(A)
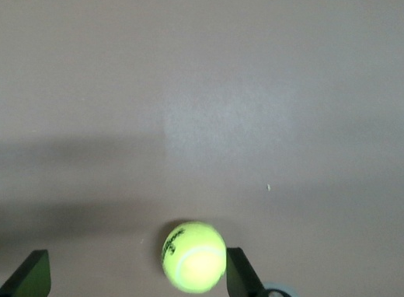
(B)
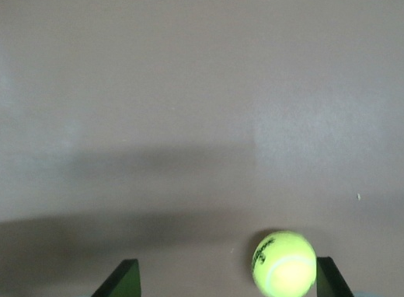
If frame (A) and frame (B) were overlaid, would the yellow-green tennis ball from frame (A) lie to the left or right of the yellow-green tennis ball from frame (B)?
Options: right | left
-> left
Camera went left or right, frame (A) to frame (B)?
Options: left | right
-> left
